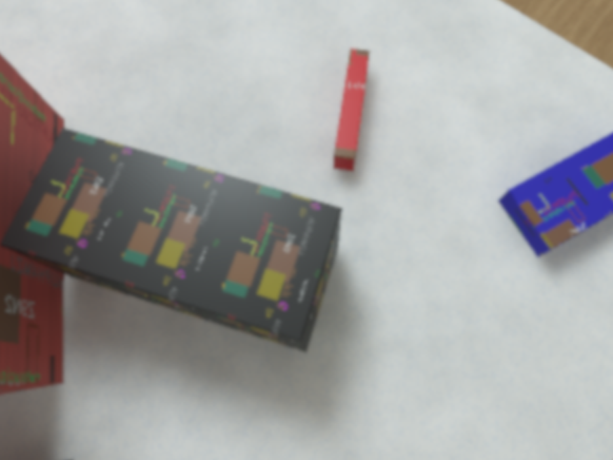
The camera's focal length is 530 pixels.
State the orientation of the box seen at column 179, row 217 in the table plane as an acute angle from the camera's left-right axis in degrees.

18 degrees

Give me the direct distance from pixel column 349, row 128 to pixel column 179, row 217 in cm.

14.1 cm

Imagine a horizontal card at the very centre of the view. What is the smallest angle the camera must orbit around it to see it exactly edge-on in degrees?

74 degrees

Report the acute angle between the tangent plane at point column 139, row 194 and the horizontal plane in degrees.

0 degrees

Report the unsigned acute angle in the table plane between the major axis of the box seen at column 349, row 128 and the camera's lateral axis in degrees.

81 degrees

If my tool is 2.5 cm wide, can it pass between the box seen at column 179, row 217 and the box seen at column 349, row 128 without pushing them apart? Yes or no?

yes

